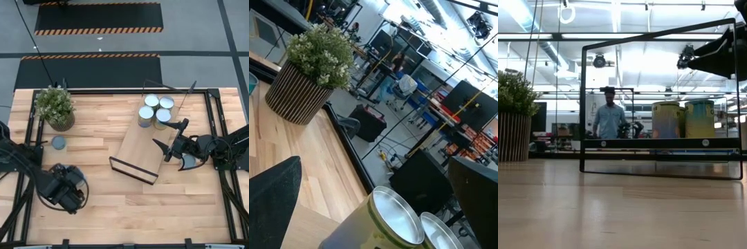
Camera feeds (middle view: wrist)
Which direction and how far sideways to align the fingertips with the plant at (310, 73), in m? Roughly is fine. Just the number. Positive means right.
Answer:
-0.11
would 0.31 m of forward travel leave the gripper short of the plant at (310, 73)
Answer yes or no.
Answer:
yes
